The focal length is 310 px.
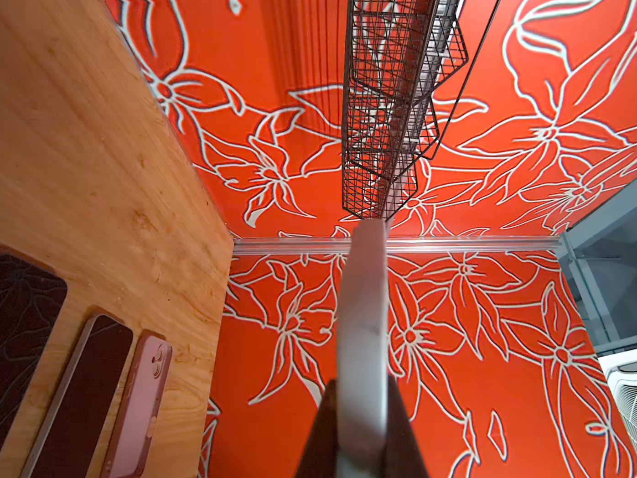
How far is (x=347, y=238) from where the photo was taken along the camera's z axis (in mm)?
874

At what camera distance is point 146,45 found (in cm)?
42.3

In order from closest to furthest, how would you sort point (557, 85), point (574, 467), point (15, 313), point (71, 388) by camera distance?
1. point (15, 313)
2. point (71, 388)
3. point (557, 85)
4. point (574, 467)

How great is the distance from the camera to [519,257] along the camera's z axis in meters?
0.85

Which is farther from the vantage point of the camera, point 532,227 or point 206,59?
point 532,227

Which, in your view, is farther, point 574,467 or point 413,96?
point 574,467

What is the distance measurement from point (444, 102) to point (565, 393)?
714 mm

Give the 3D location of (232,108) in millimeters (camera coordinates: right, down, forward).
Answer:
(-137, -199, 507)

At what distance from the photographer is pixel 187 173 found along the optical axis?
21.94 inches

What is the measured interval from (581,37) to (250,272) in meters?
0.81

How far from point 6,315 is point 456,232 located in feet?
2.78

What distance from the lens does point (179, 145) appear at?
1.734 feet

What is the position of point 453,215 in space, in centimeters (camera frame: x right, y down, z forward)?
(35.3, -5.7, 75.8)

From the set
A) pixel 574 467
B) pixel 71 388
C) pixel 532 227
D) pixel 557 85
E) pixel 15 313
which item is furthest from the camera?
pixel 532 227

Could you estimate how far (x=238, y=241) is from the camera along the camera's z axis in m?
0.88

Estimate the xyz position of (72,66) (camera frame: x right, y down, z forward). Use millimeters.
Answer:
(-234, -156, 315)

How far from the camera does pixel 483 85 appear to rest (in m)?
0.44

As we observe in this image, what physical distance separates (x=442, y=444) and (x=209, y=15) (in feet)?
2.78

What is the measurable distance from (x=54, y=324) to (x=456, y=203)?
71.3cm

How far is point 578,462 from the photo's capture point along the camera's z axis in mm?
637

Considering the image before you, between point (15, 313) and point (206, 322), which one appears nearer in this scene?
point (15, 313)

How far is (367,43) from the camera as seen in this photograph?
388mm

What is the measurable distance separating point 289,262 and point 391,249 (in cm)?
29.1
